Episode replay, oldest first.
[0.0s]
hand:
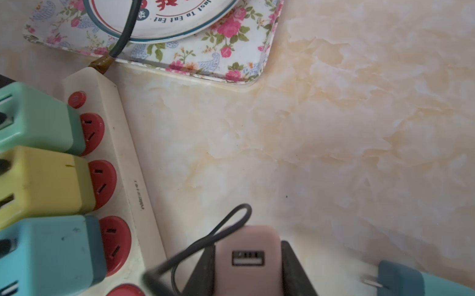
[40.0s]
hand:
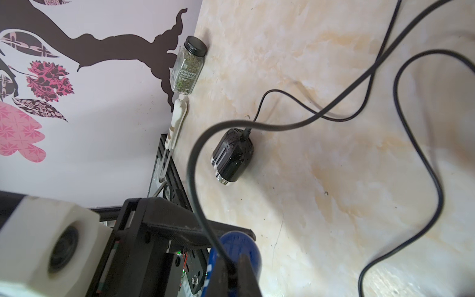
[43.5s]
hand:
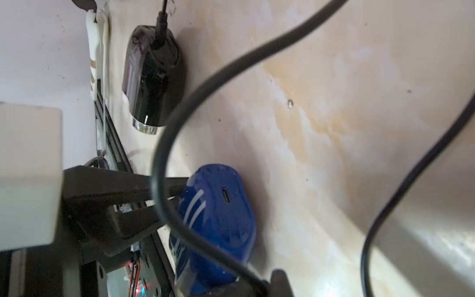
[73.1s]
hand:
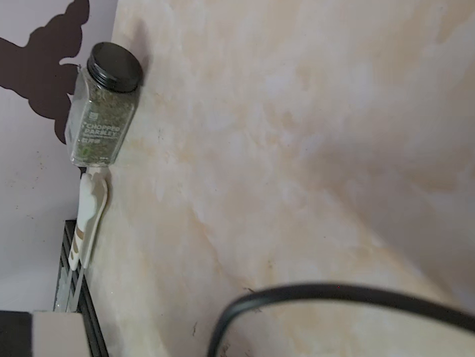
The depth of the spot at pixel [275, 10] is 17 cm.
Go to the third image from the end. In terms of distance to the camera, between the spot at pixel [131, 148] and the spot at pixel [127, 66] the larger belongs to the spot at pixel [131, 148].
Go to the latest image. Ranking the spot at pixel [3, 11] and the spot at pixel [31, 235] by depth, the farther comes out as the spot at pixel [31, 235].
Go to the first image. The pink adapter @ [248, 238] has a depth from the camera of 8 cm.
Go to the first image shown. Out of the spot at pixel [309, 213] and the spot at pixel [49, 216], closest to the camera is the spot at pixel [49, 216].
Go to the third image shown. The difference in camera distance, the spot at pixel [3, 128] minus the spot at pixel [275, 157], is -6 cm.
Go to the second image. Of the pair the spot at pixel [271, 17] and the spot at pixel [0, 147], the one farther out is the spot at pixel [0, 147].
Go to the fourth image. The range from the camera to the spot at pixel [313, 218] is 15 cm.
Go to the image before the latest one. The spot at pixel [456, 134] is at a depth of 7 cm.
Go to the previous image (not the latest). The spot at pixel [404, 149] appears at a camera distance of 9 cm.
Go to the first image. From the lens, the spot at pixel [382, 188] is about 16 cm away.
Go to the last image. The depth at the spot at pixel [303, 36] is 16 cm.
